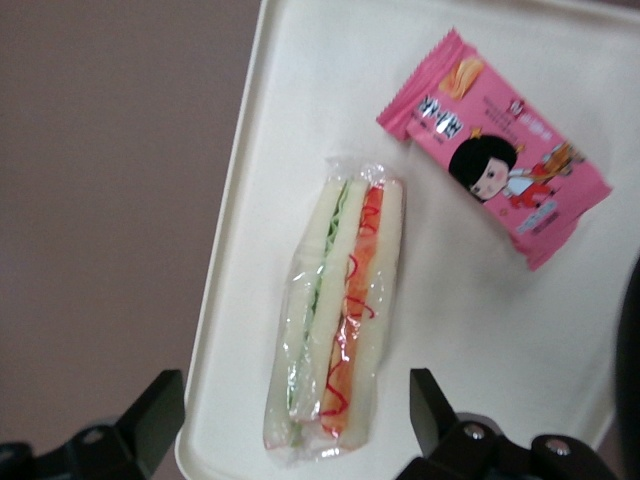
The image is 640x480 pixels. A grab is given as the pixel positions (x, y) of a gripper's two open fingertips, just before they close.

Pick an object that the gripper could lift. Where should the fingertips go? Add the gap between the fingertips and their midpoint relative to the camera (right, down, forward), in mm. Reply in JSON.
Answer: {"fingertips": [[444, 201], [542, 104]], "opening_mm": 70, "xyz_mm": [92, -47, 212]}

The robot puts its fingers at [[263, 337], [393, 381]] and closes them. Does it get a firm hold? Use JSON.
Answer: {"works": true}

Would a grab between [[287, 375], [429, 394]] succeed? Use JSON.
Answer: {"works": false, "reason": "finger_hits_object"}

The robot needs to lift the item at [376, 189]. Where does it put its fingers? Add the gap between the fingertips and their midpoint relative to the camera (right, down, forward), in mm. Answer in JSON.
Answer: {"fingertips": [[267, 309], [404, 337]], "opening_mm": 86, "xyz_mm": [6, 51, 238]}

